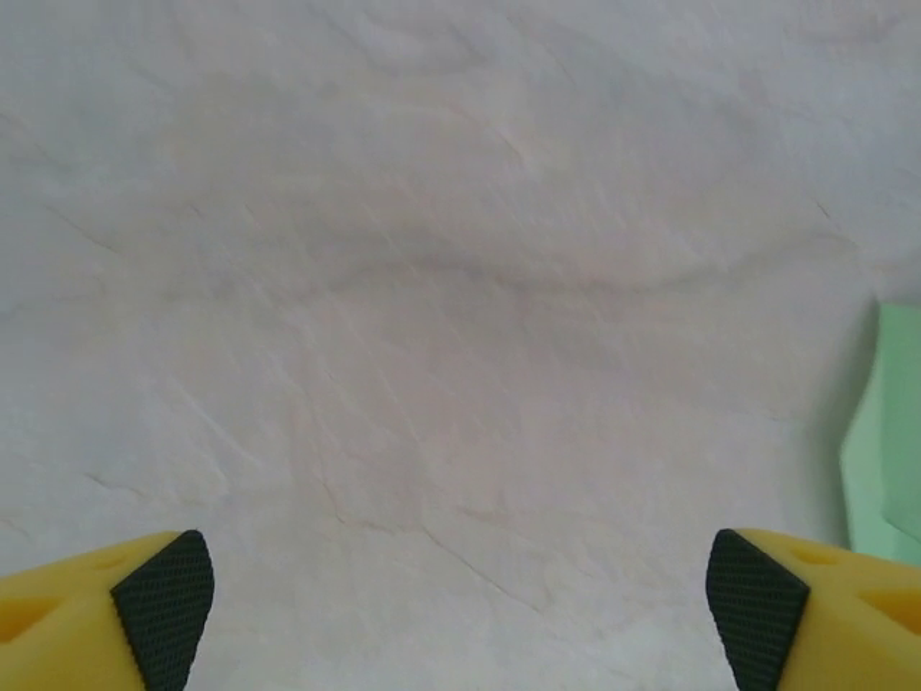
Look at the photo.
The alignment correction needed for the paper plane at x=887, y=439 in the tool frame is 21 cm right and 9 cm down.
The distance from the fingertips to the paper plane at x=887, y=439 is 27 cm.
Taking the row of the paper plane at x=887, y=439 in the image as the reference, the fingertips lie below it.
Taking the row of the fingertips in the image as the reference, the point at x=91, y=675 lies below it.
